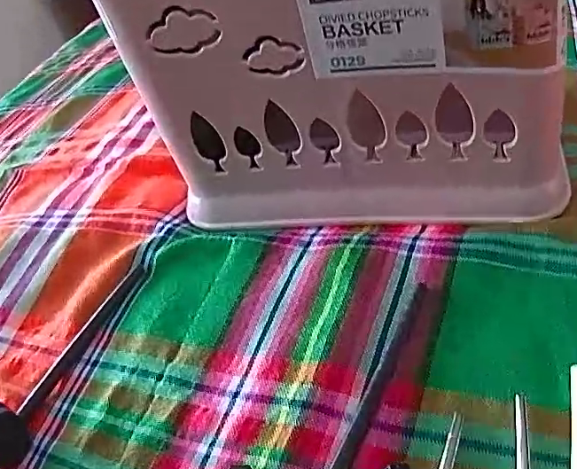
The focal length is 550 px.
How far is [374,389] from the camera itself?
13.8cm

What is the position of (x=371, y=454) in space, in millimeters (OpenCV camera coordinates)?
(20, 53, 125)

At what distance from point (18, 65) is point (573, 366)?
145.8cm

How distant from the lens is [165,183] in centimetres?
24.1

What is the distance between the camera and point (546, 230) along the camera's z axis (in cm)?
16.1

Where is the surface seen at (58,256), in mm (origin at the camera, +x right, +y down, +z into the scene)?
(-100, 6, 224)

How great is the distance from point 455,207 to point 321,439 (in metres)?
0.09

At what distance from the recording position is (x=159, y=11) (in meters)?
0.16

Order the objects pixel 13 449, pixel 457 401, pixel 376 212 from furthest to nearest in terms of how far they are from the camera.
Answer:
pixel 376 212
pixel 13 449
pixel 457 401

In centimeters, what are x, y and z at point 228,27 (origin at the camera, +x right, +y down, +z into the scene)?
(-1.8, -6.3, 15.6)

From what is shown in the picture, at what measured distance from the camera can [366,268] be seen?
0.17 m

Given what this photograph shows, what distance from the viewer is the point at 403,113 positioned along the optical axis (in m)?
0.16

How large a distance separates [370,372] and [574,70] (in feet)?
0.64

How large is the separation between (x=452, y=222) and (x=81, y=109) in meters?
0.28

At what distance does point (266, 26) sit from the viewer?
15.3cm

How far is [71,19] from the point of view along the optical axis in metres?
1.36

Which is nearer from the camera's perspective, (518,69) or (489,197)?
(518,69)

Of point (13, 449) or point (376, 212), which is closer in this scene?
point (13, 449)

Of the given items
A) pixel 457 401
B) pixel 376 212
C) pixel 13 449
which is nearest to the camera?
pixel 457 401

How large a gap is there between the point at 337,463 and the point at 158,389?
63mm

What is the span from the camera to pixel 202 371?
159 mm

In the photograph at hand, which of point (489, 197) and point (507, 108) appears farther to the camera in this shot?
point (489, 197)

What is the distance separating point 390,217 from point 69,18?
146.3cm
